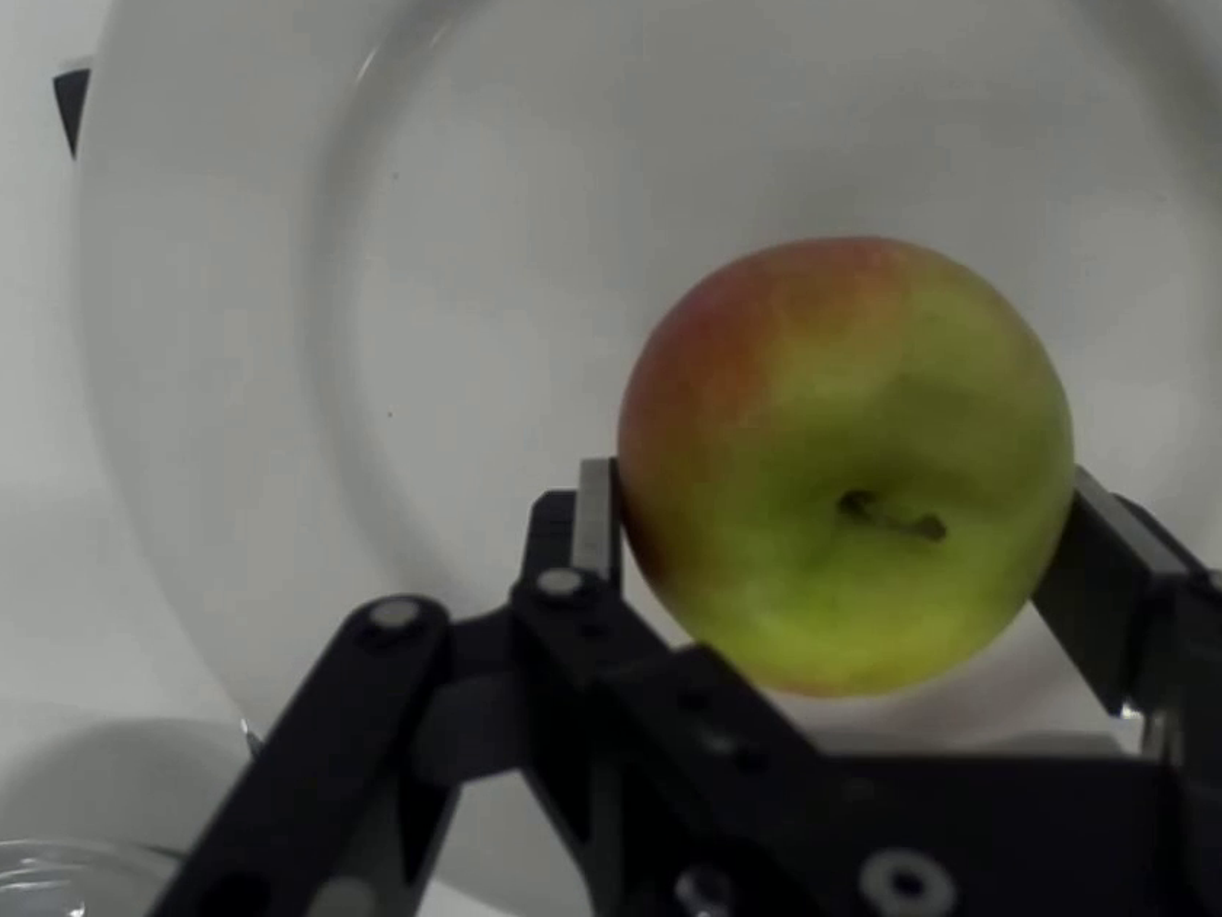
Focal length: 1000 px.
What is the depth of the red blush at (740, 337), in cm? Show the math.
Actual size ≈ 4.8 cm
Opposite edges: (618, 430), (873, 237)
Apparent size = √((873 - 618)² + (430 - 237)²) = 320 px
Depth = focal length × actual size / apparent size = 1000 × 4.8 / 320 = 15.0 cm
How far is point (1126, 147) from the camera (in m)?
0.180
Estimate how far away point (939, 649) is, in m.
0.139
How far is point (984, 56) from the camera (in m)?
0.180
